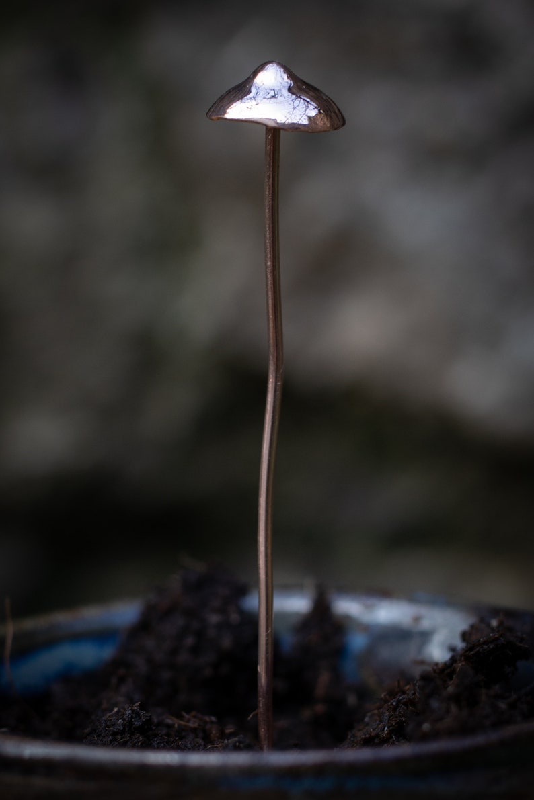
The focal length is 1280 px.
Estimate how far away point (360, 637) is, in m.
0.275
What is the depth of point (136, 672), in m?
0.258
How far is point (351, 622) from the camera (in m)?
0.277
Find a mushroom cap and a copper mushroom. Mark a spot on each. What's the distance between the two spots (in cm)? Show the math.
Mushroom cap: at (278, 103), depth ≈ 19.6 cm
Copper mushroom: at (274, 113), depth ≈ 19.5 cm
Difference across the image ≈ 0.2 cm
Depth difference = 19.6 − 19.5 = 0.1 cm
Distance = √(difference across the image² + depth difference²) = √(0.2² + 0.1²) = 0.2 cm
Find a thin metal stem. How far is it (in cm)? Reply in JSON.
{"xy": [268, 444], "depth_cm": 21.9}
